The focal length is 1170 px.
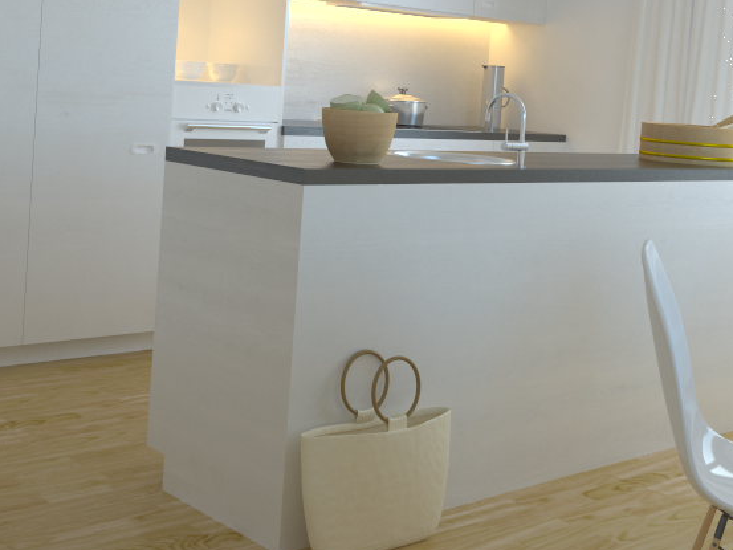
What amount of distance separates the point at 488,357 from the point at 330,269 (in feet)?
2.26

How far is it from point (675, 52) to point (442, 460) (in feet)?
11.2

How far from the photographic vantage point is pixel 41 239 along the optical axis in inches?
171

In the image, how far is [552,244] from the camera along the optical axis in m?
3.53

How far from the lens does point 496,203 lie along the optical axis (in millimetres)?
3328

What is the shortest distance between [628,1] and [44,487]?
4131 mm

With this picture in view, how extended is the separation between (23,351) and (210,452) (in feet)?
5.30

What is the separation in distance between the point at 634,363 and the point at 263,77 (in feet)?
6.96

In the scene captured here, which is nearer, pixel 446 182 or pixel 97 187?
pixel 446 182

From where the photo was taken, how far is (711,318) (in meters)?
4.22

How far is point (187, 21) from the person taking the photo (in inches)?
209

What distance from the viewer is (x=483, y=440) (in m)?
3.45

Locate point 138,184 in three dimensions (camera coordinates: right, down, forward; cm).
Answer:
(-90, -35, 461)

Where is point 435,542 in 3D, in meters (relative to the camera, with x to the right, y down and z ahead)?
(0.17, 0.68, 3.15)

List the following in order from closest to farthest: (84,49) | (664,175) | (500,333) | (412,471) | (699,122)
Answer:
(412,471), (500,333), (664,175), (84,49), (699,122)

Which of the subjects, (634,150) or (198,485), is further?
(634,150)

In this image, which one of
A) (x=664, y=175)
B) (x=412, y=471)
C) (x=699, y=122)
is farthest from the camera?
(x=699, y=122)

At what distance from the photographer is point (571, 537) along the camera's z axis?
3270 mm

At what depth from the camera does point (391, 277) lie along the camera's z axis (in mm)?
3085

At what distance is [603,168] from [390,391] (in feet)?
3.45

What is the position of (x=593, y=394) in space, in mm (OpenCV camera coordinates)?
(704, 365, 3795)

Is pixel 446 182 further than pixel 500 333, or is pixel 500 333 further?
pixel 500 333

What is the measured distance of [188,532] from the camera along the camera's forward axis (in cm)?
306
